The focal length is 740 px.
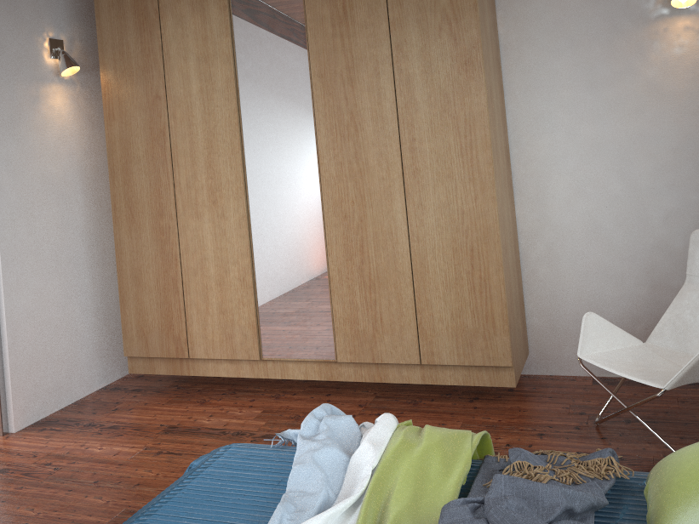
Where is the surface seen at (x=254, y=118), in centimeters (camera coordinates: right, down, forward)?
(-50, -76, 387)

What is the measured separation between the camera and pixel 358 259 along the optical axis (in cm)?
380

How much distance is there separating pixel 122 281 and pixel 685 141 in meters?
3.13

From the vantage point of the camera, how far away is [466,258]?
3.61 m

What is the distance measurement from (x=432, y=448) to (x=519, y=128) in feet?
7.10

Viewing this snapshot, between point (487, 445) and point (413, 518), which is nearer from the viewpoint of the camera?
point (413, 518)

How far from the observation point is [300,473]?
2344 mm

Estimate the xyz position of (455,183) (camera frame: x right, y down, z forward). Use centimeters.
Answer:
(50, -38, 356)

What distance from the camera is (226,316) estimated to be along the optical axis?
13.5 feet

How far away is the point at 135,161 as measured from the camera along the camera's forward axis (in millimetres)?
4156

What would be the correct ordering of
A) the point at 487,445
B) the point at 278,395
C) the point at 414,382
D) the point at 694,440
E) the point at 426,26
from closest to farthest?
the point at 487,445 → the point at 694,440 → the point at 426,26 → the point at 414,382 → the point at 278,395

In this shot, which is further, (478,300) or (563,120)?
(563,120)

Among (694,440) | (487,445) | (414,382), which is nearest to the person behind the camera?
(487,445)

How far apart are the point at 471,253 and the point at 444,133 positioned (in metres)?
0.59

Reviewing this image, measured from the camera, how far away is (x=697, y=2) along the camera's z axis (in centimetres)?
359

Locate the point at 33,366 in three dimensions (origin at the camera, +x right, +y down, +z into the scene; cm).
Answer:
(-170, 55, 410)

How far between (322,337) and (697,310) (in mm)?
1768

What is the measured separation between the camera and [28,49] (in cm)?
397

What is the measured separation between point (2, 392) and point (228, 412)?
1.17 meters

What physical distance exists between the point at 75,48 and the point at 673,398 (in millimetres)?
3767

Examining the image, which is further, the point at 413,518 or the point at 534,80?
the point at 534,80

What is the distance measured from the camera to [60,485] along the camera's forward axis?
3.32 meters

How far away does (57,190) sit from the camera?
4221 mm
